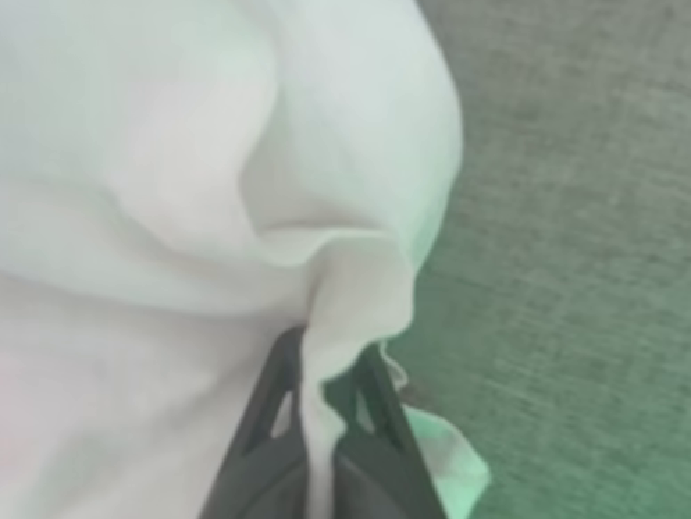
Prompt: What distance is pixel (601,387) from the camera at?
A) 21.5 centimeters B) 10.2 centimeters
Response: B

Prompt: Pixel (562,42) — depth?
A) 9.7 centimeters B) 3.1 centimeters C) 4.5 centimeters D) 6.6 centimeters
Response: A

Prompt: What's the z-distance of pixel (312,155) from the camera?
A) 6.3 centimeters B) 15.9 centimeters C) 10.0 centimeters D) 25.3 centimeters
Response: C

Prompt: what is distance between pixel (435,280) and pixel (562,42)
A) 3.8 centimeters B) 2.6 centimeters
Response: A

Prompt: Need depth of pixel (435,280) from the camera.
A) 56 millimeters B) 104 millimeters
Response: B

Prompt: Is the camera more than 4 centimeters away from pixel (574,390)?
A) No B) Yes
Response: B

